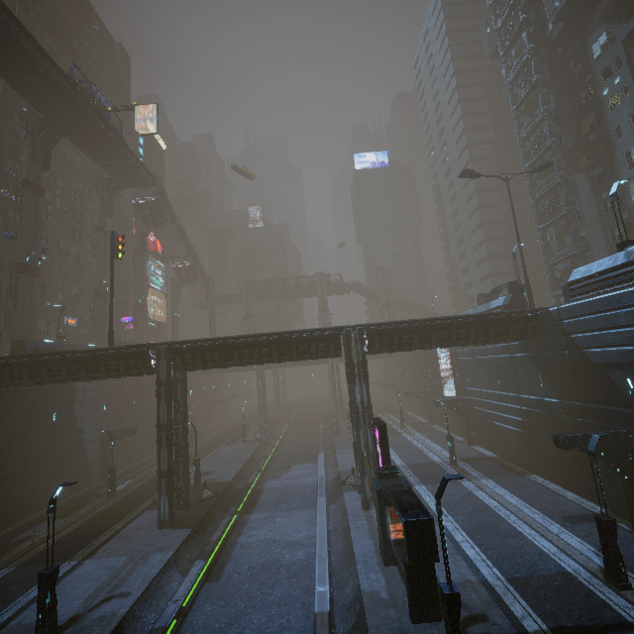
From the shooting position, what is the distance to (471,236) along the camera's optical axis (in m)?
58.1

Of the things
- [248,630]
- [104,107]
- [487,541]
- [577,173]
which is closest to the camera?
[248,630]

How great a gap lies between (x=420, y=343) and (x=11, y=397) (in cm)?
3107

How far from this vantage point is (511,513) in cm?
1875

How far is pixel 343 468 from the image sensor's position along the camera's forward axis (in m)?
29.8

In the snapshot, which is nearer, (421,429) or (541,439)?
(541,439)

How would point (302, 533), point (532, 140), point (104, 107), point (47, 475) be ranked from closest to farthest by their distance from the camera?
point (302, 533) < point (47, 475) < point (104, 107) < point (532, 140)

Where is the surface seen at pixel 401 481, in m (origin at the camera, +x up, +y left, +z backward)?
(-8.22, -4.22, -15.79)

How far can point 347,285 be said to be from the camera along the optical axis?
7125cm

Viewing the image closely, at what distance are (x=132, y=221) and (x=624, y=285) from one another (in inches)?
3025

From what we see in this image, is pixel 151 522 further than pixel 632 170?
No

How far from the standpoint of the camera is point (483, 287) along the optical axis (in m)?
55.3

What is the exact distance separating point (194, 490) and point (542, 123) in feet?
171

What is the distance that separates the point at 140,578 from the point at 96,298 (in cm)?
3590

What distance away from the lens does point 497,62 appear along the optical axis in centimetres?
5919

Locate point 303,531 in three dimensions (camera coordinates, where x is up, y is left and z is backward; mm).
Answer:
(-14197, 885, -20984)

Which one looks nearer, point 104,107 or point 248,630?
point 248,630

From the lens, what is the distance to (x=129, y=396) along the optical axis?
39.3m

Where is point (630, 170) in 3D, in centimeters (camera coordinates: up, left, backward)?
(1332, -2857, -2889)

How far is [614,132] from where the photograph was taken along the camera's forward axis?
30.0m

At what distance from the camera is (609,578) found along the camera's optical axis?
41.1 ft

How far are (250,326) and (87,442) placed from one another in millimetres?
39145

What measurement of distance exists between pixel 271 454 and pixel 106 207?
1582 inches
